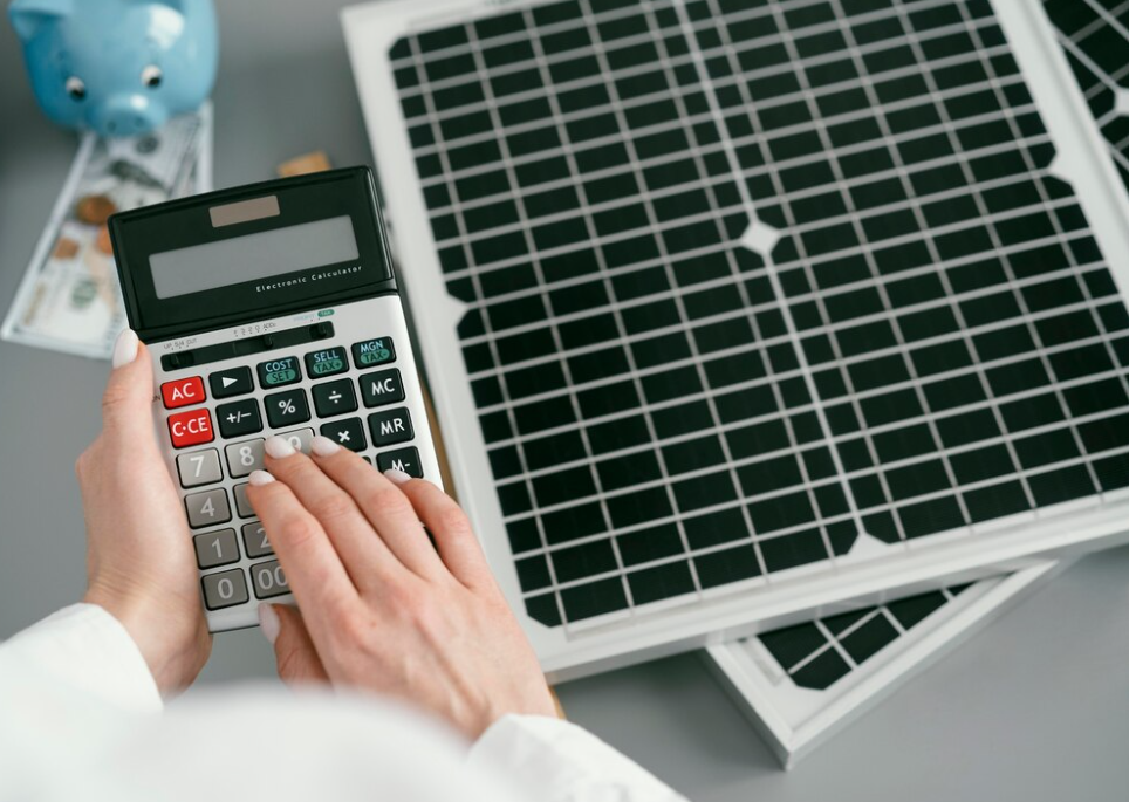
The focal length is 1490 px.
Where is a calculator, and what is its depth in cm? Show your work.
Position in the image: (267, 354)
Opposite edges: (253, 624), (278, 182)
Apparent size = sqrt((278 - 253)^2 + (624 - 182)^2) = 443 px
Real size: about 17.5 cm
Depth = focal length * real size / apparent size = 1490 * 17.5 / 443 = 58.9 cm
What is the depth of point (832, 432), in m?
0.68
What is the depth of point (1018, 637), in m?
0.73
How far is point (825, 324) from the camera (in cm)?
69.4
